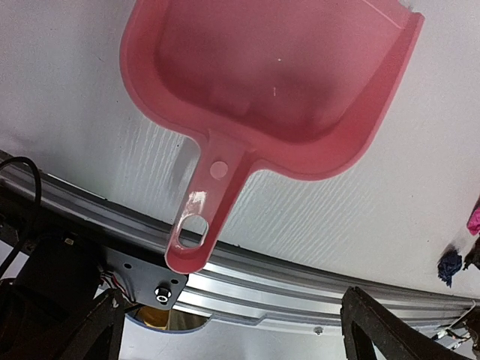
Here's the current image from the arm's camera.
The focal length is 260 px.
The answer for where the handle is vertically in the image relative to the pink plastic dustpan is down.
To line up with the gripper, the pink plastic dustpan should be shifted sideways, as seen in the image, to the left.
